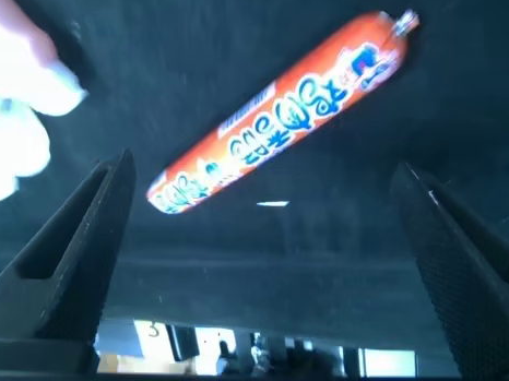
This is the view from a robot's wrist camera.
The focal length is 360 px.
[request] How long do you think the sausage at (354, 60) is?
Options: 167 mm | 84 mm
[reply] 167 mm
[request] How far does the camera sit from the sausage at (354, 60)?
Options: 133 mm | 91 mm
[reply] 133 mm
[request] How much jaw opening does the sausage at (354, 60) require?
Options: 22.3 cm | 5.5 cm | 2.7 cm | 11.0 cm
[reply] 2.7 cm
